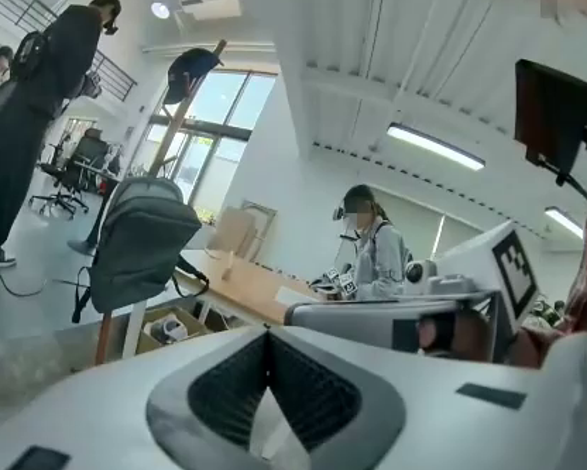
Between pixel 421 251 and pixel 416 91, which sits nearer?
pixel 416 91

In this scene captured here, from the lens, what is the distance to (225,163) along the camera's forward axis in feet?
14.34

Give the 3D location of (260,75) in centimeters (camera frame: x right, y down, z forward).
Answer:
(-73.2, -397.5, 443.5)

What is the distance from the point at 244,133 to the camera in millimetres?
4329

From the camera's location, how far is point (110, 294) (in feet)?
1.64

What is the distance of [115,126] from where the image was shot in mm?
4278

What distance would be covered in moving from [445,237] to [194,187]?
527.7 cm

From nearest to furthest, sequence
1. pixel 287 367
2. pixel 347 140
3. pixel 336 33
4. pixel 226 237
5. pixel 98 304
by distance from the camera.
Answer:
1. pixel 287 367
2. pixel 98 304
3. pixel 336 33
4. pixel 347 140
5. pixel 226 237

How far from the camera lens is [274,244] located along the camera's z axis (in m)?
3.87

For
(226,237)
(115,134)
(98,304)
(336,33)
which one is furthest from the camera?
(115,134)

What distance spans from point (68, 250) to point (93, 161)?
1.47 meters

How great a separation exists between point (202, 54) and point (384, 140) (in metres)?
2.94

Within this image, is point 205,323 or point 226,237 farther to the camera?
point 226,237

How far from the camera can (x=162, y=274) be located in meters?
0.70

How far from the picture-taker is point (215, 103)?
450.6cm

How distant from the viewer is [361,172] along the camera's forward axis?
3.77m

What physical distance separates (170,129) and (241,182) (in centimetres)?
345.0

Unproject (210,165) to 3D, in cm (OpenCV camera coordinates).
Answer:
(-184.7, -156.5, 440.2)

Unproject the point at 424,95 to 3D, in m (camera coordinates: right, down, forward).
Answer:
(1.400, -1.410, 1.811)

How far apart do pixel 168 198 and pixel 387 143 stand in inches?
127.70

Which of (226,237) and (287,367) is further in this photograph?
(226,237)

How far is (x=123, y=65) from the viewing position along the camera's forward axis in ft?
12.07

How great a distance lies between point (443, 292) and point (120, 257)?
68.1 cm
